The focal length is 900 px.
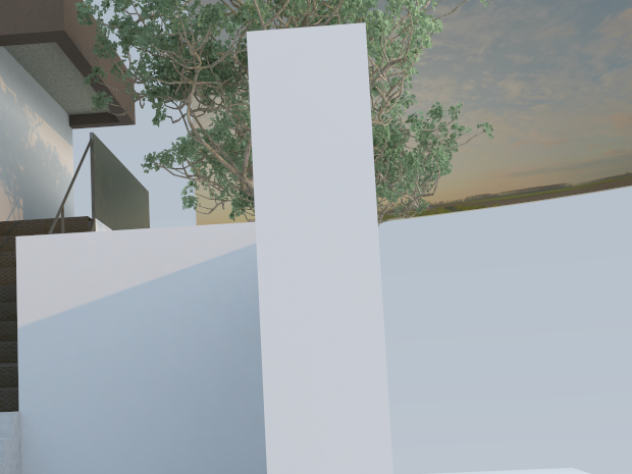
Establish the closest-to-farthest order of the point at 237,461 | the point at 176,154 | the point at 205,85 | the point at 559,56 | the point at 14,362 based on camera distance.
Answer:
1. the point at 237,461
2. the point at 14,362
3. the point at 205,85
4. the point at 176,154
5. the point at 559,56

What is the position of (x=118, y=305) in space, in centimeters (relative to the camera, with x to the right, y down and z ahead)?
(-169, 58, 761)

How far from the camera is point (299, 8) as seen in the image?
917cm

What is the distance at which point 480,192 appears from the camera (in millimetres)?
20769

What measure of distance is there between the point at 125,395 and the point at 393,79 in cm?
606

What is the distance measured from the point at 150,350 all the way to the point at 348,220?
4353mm

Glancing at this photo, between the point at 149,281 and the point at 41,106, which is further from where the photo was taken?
the point at 41,106

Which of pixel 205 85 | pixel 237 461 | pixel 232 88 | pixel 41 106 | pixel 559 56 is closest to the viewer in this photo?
pixel 237 461

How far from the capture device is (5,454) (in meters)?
7.06

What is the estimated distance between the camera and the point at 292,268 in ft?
11.7

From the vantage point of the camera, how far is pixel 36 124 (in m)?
12.1

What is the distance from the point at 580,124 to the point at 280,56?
56.8 feet

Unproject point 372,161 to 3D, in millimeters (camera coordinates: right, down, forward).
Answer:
(224, -298, 3631)

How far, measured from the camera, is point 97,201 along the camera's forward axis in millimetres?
10579

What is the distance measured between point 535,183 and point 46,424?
14910 millimetres

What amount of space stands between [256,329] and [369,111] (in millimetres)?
4150

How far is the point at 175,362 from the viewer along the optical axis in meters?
7.51

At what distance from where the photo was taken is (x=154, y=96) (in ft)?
32.2

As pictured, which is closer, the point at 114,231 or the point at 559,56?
the point at 114,231

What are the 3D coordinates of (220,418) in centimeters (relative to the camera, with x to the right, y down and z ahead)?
(-80, 152, 743)

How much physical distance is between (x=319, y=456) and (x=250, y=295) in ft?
13.8

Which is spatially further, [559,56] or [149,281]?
[559,56]

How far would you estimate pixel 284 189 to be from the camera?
362cm
